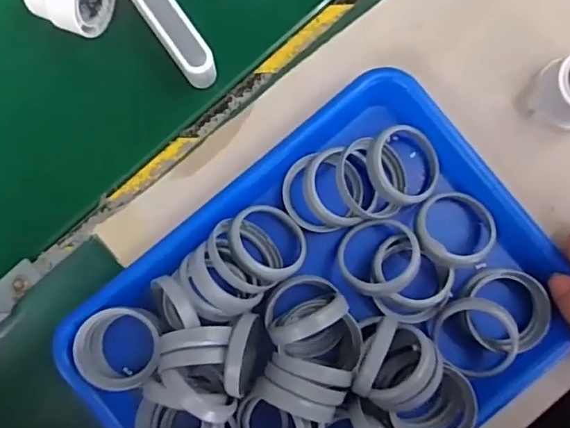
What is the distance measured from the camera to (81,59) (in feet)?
2.038

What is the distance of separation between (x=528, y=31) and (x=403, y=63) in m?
0.107

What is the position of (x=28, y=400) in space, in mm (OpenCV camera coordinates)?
(-204, 148, 412)

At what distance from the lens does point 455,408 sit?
0.396m

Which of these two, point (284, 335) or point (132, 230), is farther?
point (132, 230)

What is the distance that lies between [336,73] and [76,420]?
0.347 meters

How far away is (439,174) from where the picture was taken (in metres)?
0.432

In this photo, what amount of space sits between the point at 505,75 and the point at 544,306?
0.188 metres

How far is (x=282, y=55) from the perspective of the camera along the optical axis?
1.484 feet

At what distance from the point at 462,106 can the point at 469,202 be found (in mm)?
81

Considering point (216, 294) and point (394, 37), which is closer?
point (216, 294)

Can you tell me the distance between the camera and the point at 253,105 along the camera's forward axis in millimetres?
441

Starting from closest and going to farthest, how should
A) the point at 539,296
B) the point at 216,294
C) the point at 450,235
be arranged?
the point at 216,294, the point at 539,296, the point at 450,235

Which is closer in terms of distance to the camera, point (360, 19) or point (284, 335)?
point (284, 335)

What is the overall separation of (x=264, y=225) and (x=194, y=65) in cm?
12.9

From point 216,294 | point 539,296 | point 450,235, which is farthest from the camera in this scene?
point 450,235

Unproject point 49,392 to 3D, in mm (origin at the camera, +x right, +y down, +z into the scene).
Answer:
(-188, 142, 417)

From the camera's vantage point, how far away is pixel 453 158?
0.423 meters

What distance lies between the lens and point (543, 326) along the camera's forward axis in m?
0.410

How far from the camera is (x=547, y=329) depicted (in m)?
0.402

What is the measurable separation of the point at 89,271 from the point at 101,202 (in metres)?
0.056

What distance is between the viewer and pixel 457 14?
46.7 cm

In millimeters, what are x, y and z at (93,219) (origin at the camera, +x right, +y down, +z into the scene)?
(-153, 5, 429)
